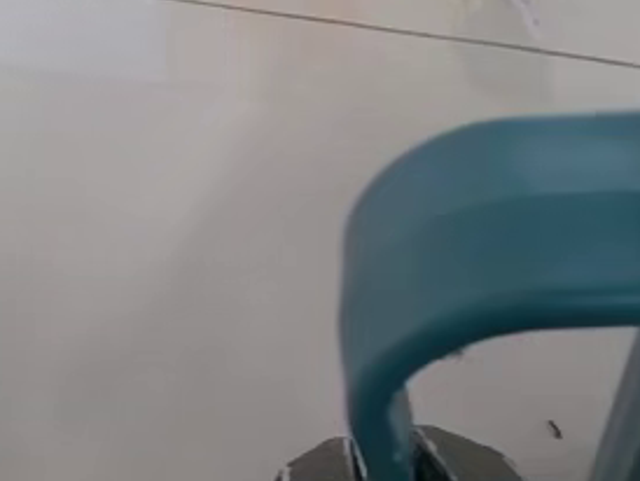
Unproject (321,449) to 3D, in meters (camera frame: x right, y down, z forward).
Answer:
(0.000, 0.019, 0.082)

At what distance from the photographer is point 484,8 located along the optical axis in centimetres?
23.3

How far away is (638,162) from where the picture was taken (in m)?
0.069

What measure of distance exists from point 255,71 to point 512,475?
14.6cm

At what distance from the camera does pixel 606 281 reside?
0.063m

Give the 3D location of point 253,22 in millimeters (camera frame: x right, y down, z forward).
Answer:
(-16, -50, 222)

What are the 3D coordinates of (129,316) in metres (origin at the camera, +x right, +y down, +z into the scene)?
(-0.032, 0.013, 0.152)

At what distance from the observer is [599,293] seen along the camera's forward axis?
0.205 ft

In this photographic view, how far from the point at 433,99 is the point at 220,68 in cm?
4.7

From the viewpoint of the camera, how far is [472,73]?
8.51 inches

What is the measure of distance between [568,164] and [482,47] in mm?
159

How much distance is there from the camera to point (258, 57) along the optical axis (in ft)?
0.697

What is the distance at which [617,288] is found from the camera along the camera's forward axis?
6.2 cm

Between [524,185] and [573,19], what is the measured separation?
0.178m

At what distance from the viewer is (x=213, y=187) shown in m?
0.179

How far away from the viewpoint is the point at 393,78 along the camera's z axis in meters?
0.212
